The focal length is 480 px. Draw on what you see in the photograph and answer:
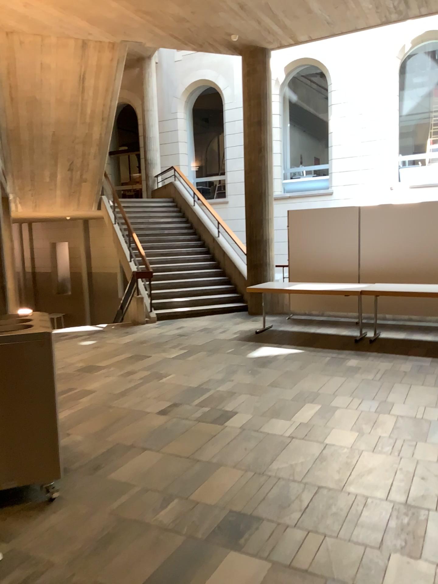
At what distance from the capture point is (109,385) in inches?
195

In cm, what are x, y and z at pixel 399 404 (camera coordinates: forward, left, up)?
(414, -155, -101)

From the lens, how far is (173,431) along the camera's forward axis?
376 cm

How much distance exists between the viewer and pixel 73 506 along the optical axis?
8.99 feet

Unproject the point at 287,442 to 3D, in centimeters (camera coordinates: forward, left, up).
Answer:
(350, -50, -113)

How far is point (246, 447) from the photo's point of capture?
3447 mm

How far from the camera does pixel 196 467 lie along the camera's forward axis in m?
3.17

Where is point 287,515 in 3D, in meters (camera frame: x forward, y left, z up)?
(2.60, -0.37, -1.24)

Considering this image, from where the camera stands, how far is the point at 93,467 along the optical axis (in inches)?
126

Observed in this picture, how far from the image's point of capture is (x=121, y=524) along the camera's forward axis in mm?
2557

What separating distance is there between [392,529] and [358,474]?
56 centimetres

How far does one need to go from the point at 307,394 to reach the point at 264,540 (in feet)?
7.10

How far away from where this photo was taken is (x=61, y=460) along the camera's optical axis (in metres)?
3.31

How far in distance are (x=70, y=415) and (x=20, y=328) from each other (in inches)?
56.4

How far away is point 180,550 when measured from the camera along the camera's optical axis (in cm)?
234
